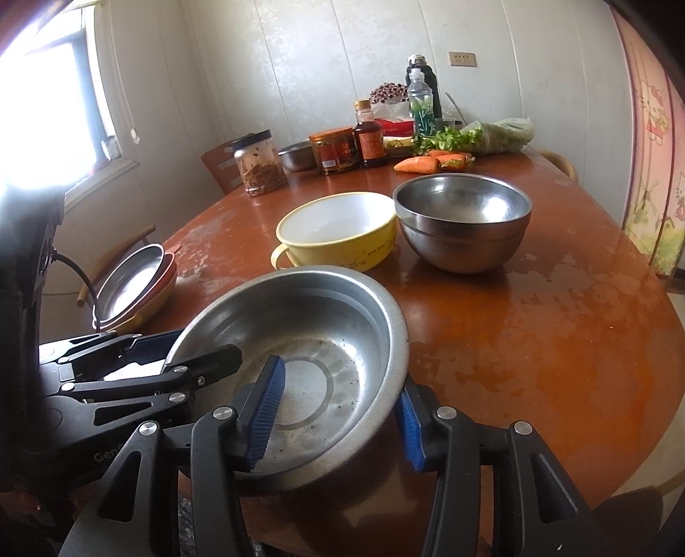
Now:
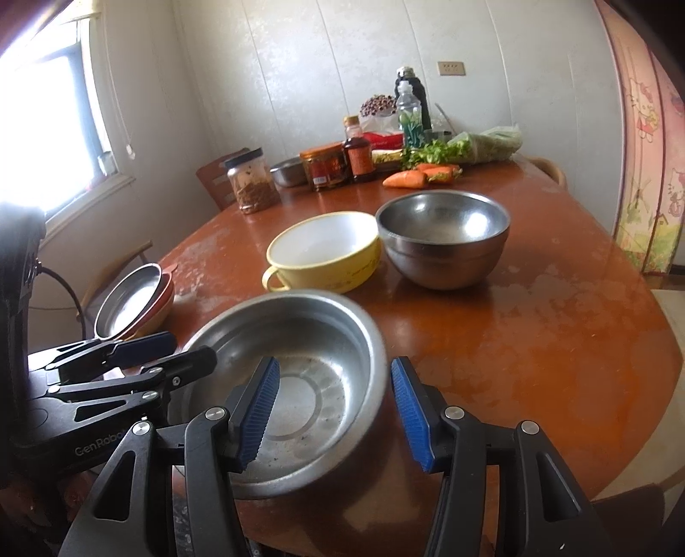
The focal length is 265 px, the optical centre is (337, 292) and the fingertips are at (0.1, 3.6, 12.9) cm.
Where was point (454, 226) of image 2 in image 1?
[472, 209]
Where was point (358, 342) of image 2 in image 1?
[375, 321]
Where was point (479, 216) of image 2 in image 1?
[499, 200]
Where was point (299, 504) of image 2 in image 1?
[306, 500]
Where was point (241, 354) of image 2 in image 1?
[246, 336]
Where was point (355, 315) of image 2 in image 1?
[372, 293]
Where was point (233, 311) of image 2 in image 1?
[238, 290]
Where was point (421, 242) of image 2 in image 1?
[443, 220]
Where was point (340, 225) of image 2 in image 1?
[354, 205]
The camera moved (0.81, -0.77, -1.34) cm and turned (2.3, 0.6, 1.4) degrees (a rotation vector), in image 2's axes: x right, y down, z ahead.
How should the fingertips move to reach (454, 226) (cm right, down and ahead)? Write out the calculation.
Match in image 1: (472, 209)
Lens distortion: too large to triangulate
Depth: about 23.1 cm
Right of the camera: about 11.2 cm
Down from the camera: about -6.4 cm
Offset = (right, down, depth) - fingertips = (11.2, -6.4, 23.1) - (0.1, 3.6, 12.9) = (11.1, -10.0, 10.2) cm
Between the fingers? no
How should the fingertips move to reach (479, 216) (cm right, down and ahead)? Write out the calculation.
Match in image 1: (499, 200)
Lens distortion: too large to triangulate
Depth: about 21.5 cm
Right of the camera: about 13.3 cm
Down from the camera: about -7.1 cm
Offset = (right, down, depth) - fingertips = (13.3, -7.1, 21.5) - (0.1, 3.6, 12.9) = (13.2, -10.7, 8.6) cm
Between the fingers? no
